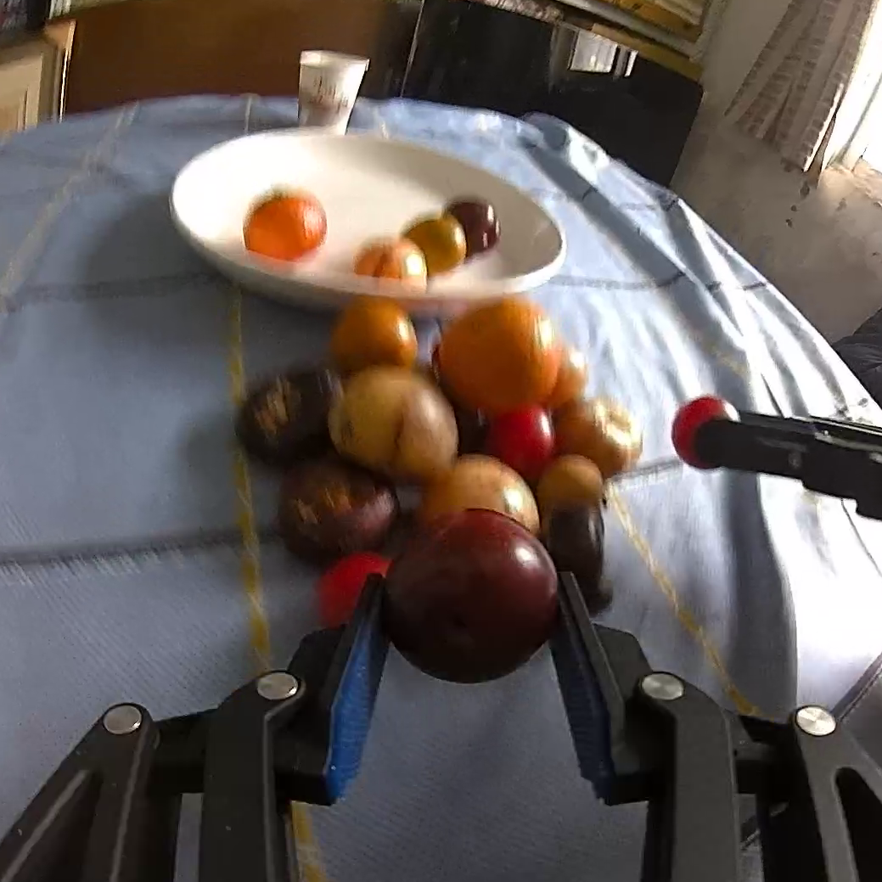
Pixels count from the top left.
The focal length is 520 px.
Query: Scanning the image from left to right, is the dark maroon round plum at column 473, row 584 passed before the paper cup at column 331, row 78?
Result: no
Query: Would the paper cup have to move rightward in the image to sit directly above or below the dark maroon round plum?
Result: yes
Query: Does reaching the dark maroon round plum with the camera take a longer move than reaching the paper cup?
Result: no
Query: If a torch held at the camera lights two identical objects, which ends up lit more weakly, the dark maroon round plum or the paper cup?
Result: the paper cup
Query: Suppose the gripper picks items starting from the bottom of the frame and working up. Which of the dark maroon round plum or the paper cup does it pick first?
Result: the dark maroon round plum
